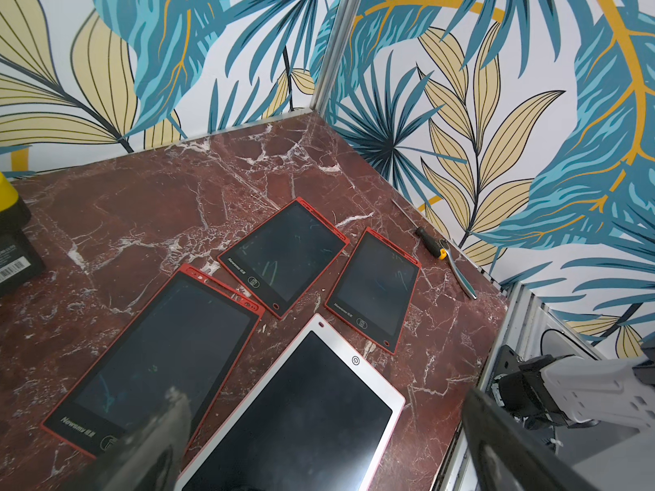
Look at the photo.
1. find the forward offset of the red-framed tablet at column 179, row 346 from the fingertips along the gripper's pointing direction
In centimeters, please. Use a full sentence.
Along the tool axis, the red-framed tablet at column 179, row 346 sits beyond the tool tip by 20.6 cm.
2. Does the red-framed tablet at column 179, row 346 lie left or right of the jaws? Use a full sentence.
In the photo, the red-framed tablet at column 179, row 346 is found to the left of the gripper.
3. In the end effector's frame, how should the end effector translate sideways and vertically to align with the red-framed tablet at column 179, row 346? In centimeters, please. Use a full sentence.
In the gripper frame, pointing the fingers straight at the red-framed tablet at column 179, row 346 calls for a shift of 19.3 cm left and 19.0 cm down.
